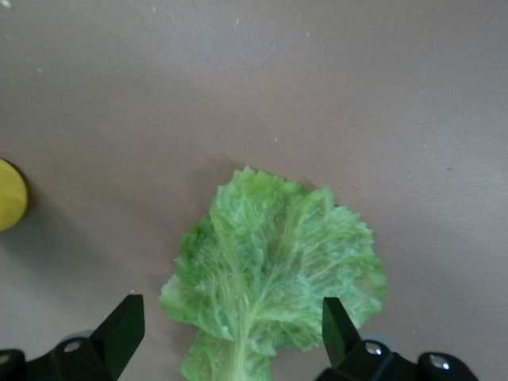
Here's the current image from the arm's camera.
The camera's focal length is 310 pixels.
Is it an upward or downward move in the gripper's image to point at the crinkled green lettuce leaf at pixel (274, 248)? Answer: up
Which direction, left or right, aligns the end effector with the crinkled green lettuce leaf at pixel (274, 248)? Answer: right
